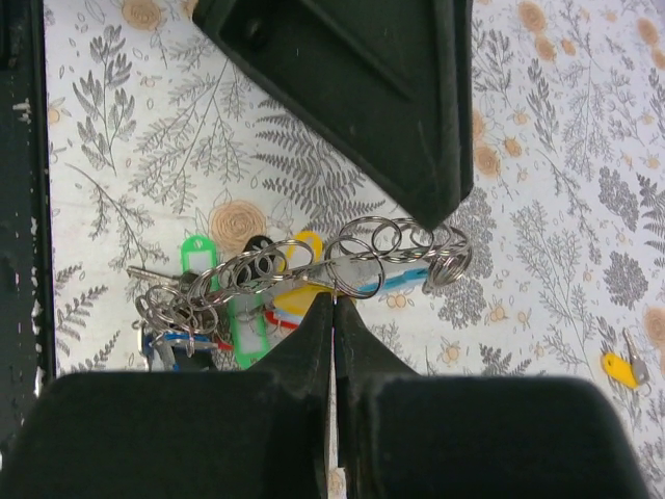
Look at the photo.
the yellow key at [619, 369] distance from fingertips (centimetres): 35
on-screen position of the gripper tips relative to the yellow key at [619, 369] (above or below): above
